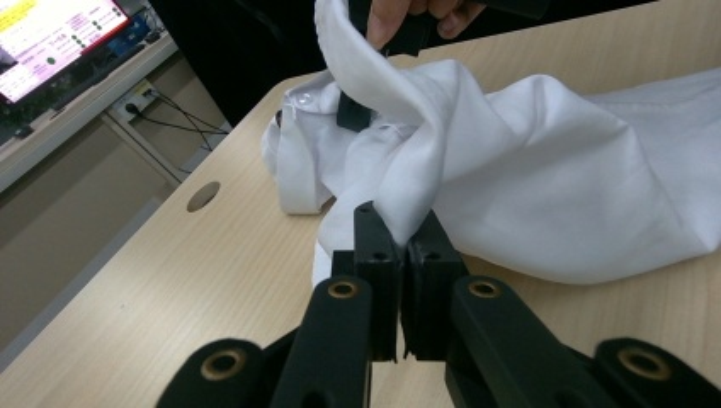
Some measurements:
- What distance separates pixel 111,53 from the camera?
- 167.0 cm.
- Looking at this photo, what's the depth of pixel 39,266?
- 128.4 cm.
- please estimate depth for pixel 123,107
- 140.8 cm.
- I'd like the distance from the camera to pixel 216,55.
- 133.0 cm.
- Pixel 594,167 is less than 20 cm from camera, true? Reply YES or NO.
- YES.
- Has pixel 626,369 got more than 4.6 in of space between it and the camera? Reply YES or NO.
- NO.
